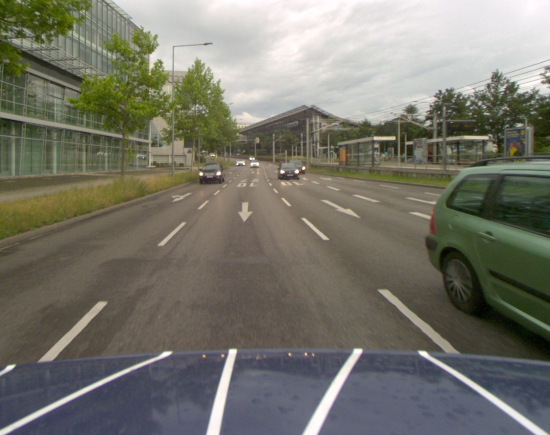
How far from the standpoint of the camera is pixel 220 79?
35332 mm

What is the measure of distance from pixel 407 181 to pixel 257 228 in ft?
61.0

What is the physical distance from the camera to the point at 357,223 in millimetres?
10324

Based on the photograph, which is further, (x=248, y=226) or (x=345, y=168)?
(x=345, y=168)

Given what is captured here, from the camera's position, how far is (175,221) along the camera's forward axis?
11.0 meters

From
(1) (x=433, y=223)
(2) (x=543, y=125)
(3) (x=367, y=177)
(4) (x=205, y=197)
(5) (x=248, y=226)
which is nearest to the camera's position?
(1) (x=433, y=223)

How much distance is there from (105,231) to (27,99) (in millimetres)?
20988

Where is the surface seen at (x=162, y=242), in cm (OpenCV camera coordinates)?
(-252, 53, 804)

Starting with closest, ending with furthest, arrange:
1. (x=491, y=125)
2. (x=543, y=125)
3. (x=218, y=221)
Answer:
1. (x=218, y=221)
2. (x=543, y=125)
3. (x=491, y=125)

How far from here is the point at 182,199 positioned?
1757cm

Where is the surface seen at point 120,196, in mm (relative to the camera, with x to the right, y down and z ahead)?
(-6540, -878, 14903)

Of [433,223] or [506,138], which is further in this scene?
[506,138]

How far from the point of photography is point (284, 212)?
12.6 meters

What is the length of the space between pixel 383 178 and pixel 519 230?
26.1 metres

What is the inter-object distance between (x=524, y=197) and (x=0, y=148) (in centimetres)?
2914

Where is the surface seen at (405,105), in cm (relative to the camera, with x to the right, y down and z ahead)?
(2475, -2178, 7244)

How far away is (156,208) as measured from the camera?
14.1 metres

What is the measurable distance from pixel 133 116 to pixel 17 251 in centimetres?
1390

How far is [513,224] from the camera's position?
357 centimetres

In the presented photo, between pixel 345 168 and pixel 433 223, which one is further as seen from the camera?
pixel 345 168

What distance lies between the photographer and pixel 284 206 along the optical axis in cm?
1428

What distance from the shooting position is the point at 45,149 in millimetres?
28232

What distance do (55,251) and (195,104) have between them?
103ft
